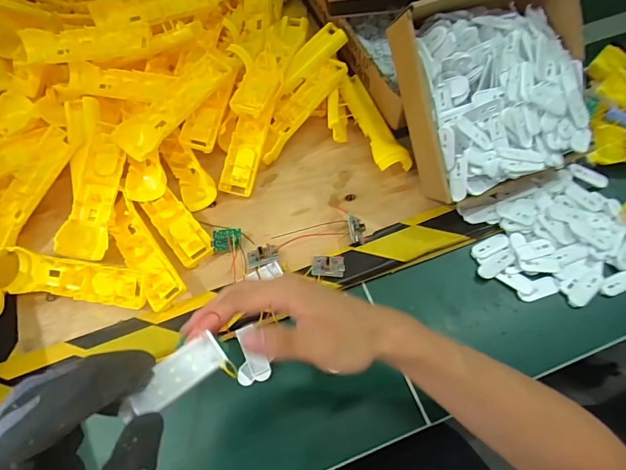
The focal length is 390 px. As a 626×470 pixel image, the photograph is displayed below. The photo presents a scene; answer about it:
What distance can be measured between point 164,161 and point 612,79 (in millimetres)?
615

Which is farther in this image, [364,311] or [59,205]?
[59,205]

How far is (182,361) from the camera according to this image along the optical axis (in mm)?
213

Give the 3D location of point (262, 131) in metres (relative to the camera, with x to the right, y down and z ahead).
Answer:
(-0.064, -0.131, 0.494)

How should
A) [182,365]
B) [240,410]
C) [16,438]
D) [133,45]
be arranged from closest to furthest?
[16,438], [182,365], [240,410], [133,45]

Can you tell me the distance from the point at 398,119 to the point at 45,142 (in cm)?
42.8

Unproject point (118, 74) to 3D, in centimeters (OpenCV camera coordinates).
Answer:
(-25.1, -20.6, 50.1)

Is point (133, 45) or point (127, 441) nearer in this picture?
point (127, 441)

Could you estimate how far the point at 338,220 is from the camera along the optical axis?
473mm

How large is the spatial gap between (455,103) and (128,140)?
0.37 meters

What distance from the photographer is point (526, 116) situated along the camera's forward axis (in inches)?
16.51

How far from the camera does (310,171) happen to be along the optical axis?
1.683ft

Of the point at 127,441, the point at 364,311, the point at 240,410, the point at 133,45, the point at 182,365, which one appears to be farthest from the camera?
the point at 133,45

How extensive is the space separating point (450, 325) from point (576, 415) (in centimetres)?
13.5

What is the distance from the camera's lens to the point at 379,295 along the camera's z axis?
44.7cm

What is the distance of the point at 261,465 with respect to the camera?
15.67 inches

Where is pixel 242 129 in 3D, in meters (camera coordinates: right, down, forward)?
(-0.090, -0.134, 0.496)

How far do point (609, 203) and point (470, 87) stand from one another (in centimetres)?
23.0

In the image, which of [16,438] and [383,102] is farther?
[383,102]

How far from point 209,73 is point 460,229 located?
0.36 meters

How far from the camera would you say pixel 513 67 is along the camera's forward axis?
0.42 metres

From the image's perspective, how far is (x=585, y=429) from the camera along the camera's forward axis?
32.2 cm

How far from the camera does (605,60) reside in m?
0.55
